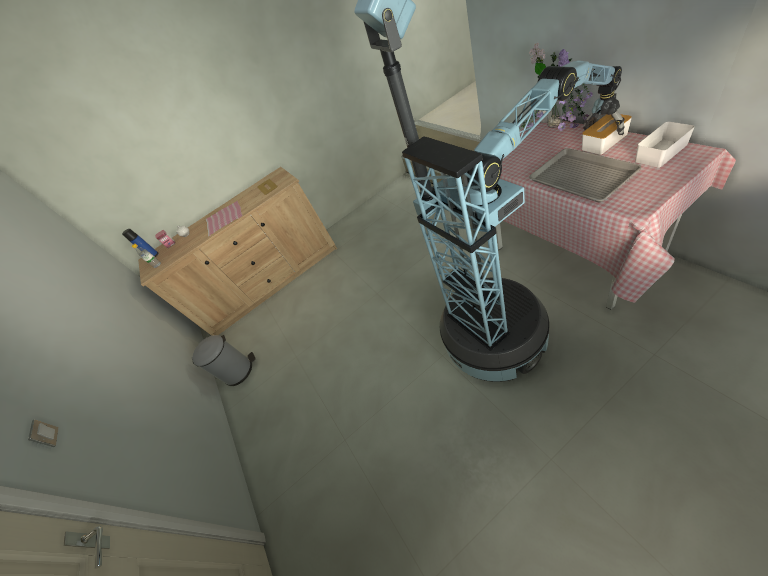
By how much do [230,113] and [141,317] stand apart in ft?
5.411

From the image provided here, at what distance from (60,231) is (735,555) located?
382.3 cm

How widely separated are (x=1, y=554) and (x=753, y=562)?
240.7 cm

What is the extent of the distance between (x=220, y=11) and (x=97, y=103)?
1.009 m

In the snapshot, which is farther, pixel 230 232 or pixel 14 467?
pixel 230 232

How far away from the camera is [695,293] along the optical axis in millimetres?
1917

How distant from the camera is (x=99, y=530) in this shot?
3.456 feet

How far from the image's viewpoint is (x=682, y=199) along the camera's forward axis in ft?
5.061

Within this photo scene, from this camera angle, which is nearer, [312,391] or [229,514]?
[229,514]

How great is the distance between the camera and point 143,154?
2.423 metres

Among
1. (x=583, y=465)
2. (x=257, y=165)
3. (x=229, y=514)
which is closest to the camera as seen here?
(x=583, y=465)

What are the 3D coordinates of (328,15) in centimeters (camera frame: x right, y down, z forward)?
(-43.2, -212.0, 261.9)

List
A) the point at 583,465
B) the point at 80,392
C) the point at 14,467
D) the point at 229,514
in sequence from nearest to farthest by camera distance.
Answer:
the point at 14,467
the point at 80,392
the point at 583,465
the point at 229,514

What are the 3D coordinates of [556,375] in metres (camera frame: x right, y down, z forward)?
(0.966, 0.490, 1.885)

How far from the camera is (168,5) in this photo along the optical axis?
6.966 feet

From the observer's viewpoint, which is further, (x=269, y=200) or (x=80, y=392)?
(x=269, y=200)

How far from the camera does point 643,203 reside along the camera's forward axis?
1.502 meters

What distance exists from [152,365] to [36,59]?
189.2 centimetres

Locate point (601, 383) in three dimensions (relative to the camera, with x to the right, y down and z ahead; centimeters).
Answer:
(115.3, 50.6, 178.5)

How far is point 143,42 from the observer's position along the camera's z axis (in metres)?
2.144

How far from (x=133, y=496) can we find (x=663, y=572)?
2083mm

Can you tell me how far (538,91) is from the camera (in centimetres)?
131.5

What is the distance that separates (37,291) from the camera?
163.6 cm
